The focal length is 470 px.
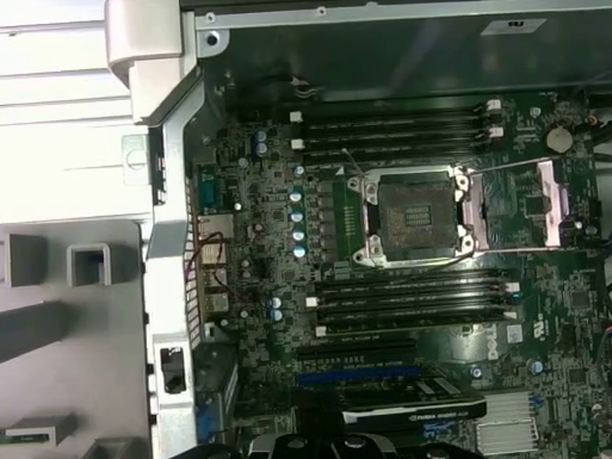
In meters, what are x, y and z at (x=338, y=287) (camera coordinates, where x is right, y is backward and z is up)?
(0.024, -0.354, -0.044)

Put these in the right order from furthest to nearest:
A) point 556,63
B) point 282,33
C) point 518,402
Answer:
point 518,402
point 556,63
point 282,33

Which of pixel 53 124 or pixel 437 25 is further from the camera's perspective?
pixel 53 124

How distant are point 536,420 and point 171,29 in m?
0.37

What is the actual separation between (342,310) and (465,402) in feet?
0.35

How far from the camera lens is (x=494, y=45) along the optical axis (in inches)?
11.13

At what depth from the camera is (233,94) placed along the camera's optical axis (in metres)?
0.32

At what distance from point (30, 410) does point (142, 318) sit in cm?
11.1

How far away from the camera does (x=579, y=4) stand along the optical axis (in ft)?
0.72

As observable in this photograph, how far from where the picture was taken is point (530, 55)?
0.30m

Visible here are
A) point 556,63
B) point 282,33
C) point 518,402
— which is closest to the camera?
point 282,33

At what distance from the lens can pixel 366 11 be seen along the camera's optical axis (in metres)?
0.21

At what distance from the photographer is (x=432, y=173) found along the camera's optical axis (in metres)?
0.36

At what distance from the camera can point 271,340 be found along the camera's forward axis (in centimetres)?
35.4

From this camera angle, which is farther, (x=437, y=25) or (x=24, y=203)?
(x=24, y=203)

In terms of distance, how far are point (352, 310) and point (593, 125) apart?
0.751ft

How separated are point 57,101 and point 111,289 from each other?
0.16 metres

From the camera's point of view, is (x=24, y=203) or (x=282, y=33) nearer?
(x=282, y=33)

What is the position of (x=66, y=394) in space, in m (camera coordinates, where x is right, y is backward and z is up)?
(-0.185, -0.355, -0.127)

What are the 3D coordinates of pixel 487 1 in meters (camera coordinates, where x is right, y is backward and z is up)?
(0.083, -0.218, 0.105)

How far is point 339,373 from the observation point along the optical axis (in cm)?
35.1

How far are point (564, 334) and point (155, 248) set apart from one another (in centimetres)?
31.8

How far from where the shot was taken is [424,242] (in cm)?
36.0
